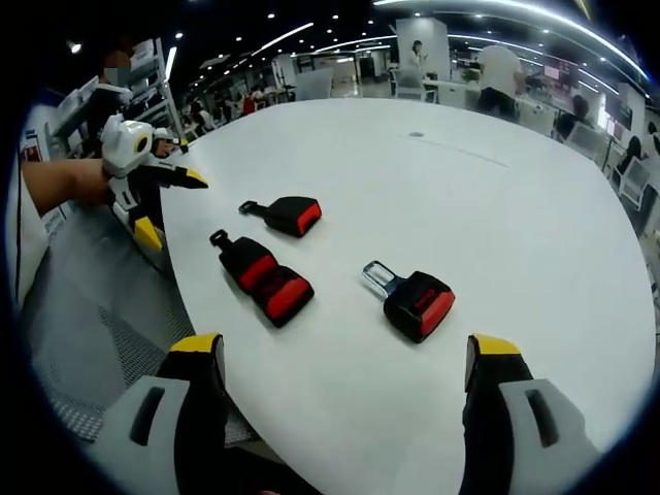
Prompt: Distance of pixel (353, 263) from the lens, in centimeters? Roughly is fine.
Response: 24 cm

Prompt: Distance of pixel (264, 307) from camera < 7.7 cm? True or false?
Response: false

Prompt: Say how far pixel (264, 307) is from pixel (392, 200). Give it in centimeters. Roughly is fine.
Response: 24 cm

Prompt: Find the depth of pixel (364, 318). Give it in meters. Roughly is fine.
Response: 0.19 m

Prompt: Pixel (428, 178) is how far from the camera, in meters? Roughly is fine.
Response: 0.36 m

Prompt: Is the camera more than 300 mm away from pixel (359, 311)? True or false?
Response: false

